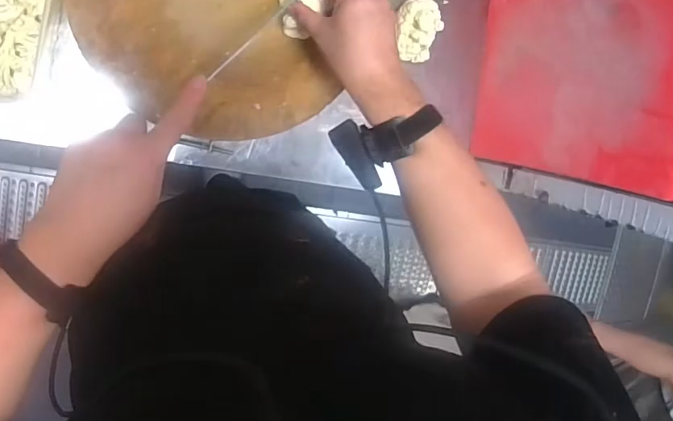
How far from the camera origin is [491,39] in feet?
2.453

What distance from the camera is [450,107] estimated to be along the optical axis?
2.488ft

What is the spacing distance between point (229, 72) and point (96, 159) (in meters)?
0.219

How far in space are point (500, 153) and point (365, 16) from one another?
37.8 centimetres

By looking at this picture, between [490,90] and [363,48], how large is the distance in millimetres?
381

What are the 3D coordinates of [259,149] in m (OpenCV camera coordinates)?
(-0.102, -0.081, 0.654)

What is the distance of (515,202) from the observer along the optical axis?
6.457 ft

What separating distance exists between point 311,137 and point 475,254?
1.103ft

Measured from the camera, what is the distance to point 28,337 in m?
0.311

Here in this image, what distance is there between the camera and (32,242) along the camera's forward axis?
32.8cm

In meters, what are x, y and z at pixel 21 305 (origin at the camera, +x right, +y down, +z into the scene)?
(-0.227, 0.075, 0.308)

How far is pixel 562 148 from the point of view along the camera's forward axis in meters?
0.609

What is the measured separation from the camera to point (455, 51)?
0.743 meters

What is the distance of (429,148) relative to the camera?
43.1 centimetres

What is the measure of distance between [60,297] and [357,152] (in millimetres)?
299

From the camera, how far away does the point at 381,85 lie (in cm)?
44.0

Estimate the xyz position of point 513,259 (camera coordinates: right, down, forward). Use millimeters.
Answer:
(158, 43, 417)
